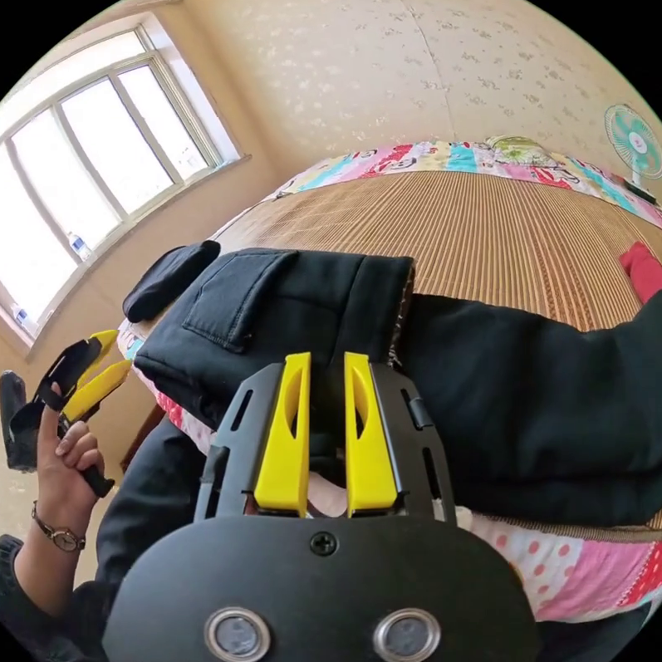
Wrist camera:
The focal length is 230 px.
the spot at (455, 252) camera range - 0.314m.
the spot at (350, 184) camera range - 0.749m.
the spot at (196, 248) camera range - 0.604m.
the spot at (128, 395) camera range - 1.039m.
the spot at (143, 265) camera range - 1.031m.
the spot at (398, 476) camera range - 0.060m.
